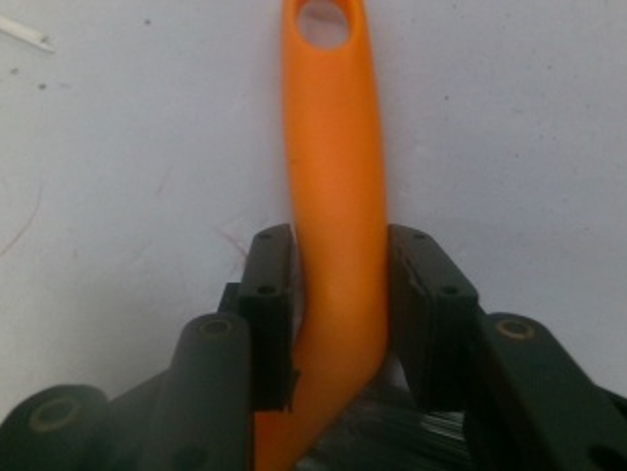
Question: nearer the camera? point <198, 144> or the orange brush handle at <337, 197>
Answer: That would be the orange brush handle at <337, 197>.

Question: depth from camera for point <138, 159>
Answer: 0.117m.

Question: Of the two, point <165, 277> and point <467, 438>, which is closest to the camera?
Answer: Pretty sure it's point <467, 438>.

